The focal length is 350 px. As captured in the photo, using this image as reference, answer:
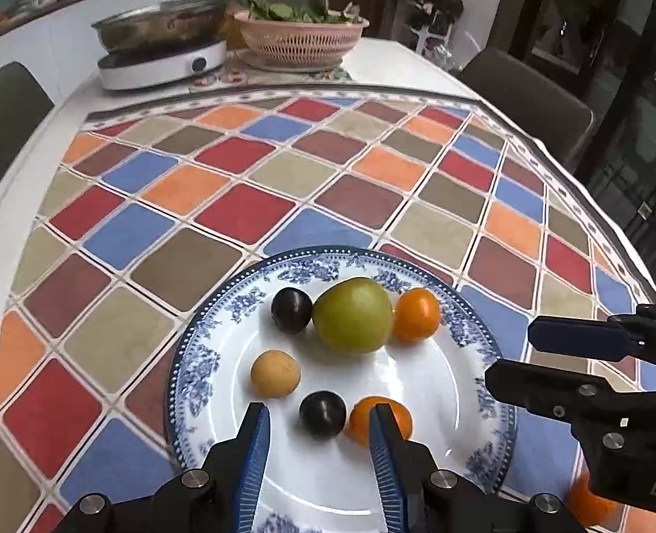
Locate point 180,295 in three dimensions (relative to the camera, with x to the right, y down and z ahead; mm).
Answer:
(-106, 18, 239)

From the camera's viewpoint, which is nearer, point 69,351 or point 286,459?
point 286,459

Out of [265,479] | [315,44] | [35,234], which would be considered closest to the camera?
[265,479]

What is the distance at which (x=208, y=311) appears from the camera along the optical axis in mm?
218

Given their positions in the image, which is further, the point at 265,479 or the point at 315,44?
the point at 315,44

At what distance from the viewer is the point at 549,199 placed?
0.411 meters

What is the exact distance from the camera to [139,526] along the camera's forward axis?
55 millimetres

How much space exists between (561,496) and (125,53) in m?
0.796

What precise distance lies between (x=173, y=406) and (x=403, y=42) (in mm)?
2247

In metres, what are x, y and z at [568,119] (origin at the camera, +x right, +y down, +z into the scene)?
(0.469, -0.313, 0.538)

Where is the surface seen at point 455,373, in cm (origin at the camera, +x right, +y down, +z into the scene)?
(8.6, 6.9, 21.8)

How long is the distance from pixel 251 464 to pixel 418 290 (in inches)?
6.73

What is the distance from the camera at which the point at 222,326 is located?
0.215 metres

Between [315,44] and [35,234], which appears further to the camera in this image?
[315,44]

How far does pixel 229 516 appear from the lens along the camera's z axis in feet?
0.201

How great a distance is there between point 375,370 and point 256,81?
20.60 inches

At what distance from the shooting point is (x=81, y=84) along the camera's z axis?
57.2cm

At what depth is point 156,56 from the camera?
0.465m

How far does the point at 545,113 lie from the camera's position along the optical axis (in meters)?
0.576

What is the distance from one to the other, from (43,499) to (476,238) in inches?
16.05

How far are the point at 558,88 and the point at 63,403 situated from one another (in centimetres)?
90.2

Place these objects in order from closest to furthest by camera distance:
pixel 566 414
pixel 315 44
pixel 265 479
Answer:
pixel 566 414 → pixel 265 479 → pixel 315 44

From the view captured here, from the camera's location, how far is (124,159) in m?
0.354
